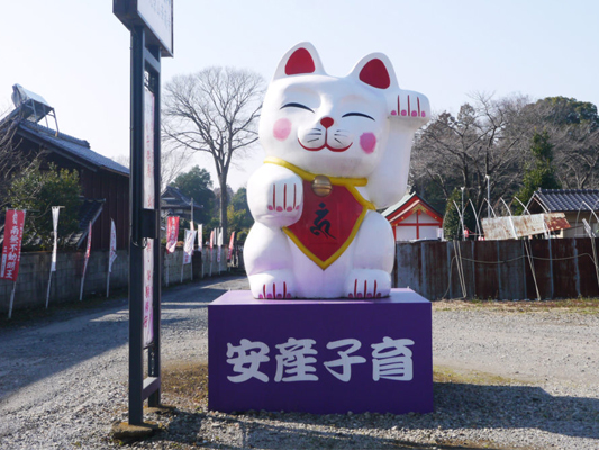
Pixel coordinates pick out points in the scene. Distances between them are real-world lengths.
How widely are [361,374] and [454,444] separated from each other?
0.88 meters

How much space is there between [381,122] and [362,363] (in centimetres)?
206

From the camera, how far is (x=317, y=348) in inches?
164

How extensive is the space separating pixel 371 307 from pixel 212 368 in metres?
1.33

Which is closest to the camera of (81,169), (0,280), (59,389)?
(59,389)

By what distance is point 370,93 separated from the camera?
15.3 feet

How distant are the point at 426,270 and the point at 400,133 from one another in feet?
28.3

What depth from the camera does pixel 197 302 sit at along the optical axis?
1349 cm

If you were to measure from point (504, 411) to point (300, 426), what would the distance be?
165cm

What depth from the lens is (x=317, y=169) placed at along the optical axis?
456 cm

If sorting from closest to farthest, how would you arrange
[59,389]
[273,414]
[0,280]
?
[273,414] < [59,389] < [0,280]

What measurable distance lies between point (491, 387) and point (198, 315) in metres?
6.97

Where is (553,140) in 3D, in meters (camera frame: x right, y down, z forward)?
(13.56, -4.53, 28.60)

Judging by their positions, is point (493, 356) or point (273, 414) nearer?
point (273, 414)

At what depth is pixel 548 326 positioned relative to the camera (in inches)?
357

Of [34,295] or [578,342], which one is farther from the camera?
[34,295]

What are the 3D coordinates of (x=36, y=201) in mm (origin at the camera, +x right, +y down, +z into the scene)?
(-6695, -586, 13477)

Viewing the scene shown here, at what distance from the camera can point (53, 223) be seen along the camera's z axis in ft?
42.5

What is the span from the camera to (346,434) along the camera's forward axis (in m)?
3.71

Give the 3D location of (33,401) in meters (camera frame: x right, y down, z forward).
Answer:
(-2.36, 1.56, 4.70)

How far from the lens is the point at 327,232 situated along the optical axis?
4566 millimetres

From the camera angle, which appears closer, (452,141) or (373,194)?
(373,194)

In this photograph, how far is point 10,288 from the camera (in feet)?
35.8
